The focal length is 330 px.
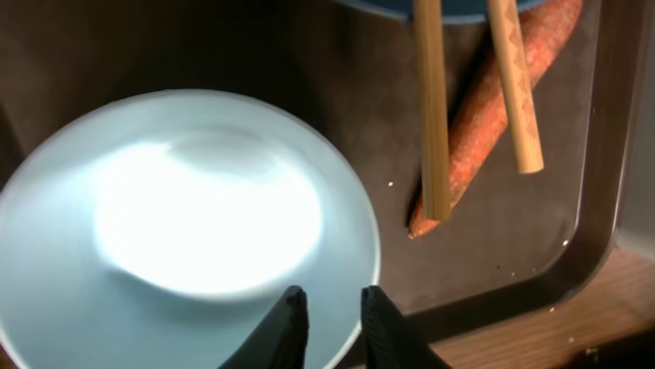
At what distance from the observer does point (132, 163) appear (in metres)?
0.128

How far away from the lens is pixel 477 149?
0.150 m

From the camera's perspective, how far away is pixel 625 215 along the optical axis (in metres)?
0.206

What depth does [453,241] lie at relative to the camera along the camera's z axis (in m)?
0.187

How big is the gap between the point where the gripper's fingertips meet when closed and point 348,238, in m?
0.042

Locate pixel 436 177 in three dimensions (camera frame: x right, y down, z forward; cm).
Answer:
(3.0, -0.2, 9.4)

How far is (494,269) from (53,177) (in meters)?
0.217

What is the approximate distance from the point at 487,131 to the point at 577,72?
0.076 meters

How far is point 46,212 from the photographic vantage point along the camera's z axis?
0.108m

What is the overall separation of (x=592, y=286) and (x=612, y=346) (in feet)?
0.224

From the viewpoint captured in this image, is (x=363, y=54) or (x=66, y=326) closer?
(x=66, y=326)

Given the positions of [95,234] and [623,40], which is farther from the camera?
[623,40]

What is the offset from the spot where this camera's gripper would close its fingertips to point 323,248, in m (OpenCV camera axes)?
(-0.002, -0.005, 0.054)

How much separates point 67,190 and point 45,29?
2.36 inches

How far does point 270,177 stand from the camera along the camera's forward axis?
0.143 metres

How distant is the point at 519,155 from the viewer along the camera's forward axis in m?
0.105

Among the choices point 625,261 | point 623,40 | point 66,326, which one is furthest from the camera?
point 625,261

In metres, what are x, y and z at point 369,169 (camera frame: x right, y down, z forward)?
(0.020, -0.008, 0.164)

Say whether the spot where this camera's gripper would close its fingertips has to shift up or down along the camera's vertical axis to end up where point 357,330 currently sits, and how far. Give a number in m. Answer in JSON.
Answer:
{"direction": "down", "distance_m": 0.023}

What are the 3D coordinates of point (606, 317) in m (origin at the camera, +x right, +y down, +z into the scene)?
(0.203, 0.097, 0.242)

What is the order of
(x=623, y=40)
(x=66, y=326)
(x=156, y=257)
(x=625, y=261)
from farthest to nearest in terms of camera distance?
1. (x=625, y=261)
2. (x=623, y=40)
3. (x=156, y=257)
4. (x=66, y=326)

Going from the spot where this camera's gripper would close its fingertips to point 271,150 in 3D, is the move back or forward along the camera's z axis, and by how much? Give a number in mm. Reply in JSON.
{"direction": "forward", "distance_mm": 40}

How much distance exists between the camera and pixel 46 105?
0.126 m

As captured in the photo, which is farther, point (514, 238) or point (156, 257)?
point (514, 238)

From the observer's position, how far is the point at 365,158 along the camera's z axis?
162 mm

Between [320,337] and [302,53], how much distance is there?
0.393 feet

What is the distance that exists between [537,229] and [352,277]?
0.438 ft
